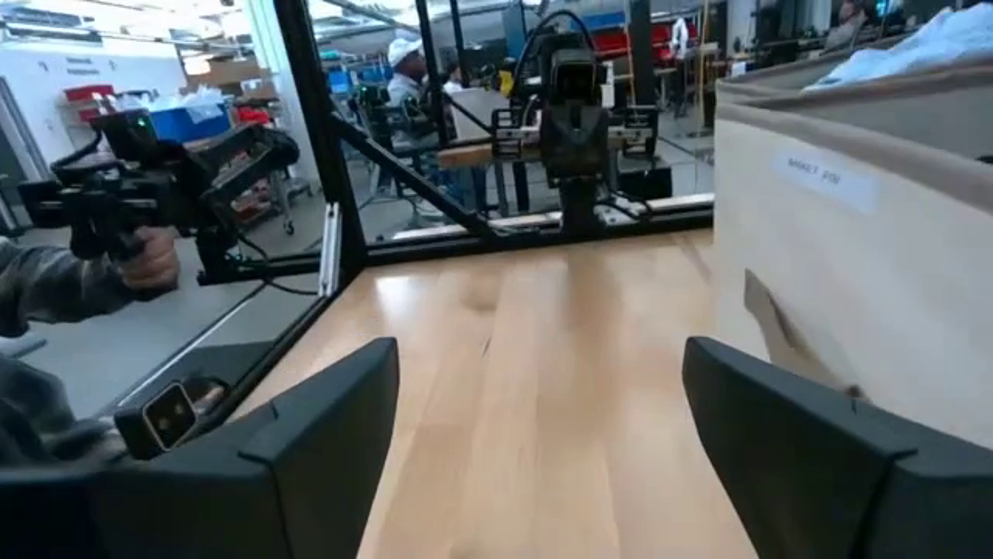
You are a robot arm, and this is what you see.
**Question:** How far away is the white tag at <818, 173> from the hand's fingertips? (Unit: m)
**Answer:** 0.170 meters.

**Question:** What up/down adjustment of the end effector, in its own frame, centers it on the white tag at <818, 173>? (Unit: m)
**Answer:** 0.024 meters up.

